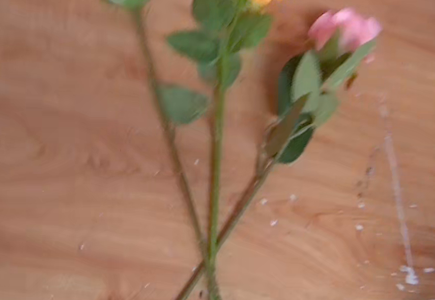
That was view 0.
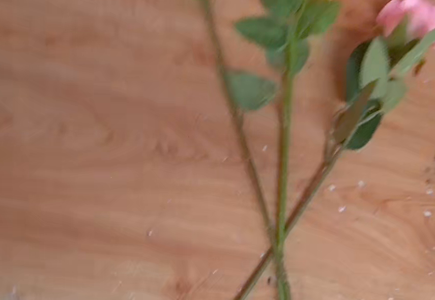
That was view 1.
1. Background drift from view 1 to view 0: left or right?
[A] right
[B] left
B
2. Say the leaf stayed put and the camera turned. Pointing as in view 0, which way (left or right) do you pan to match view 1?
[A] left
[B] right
A
